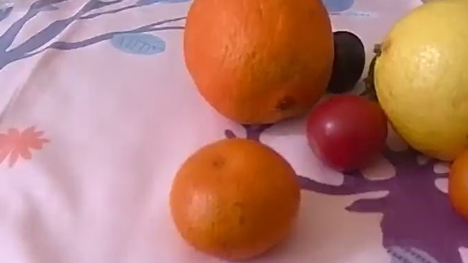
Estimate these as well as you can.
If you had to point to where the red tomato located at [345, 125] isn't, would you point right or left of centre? Left
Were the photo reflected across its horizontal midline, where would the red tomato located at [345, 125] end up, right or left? Right
